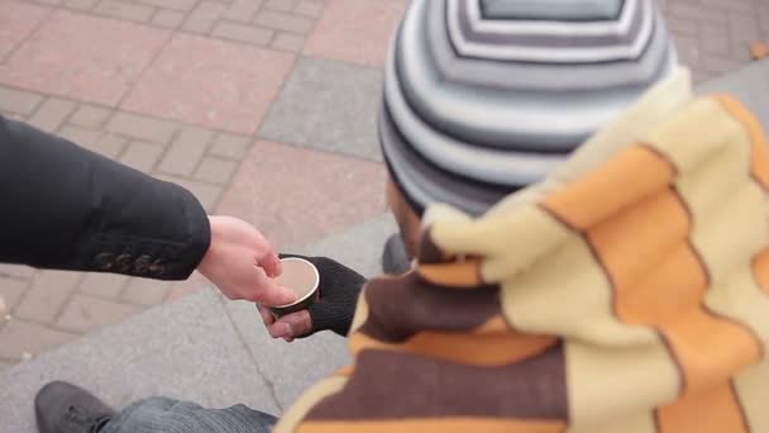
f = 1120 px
The paper cup at column 299, row 284 is roughly 0.07 m across.
In the real world, the longest dimension of the paving stone at column 211, row 84 is about 0.33 m.
Of the black fingerless glove at column 334, row 295 and the paving stone at column 211, row 84, the one farther from the camera is the paving stone.
In camera coordinates, the paper cup at column 299, row 284 has a depth of 1.54 m.
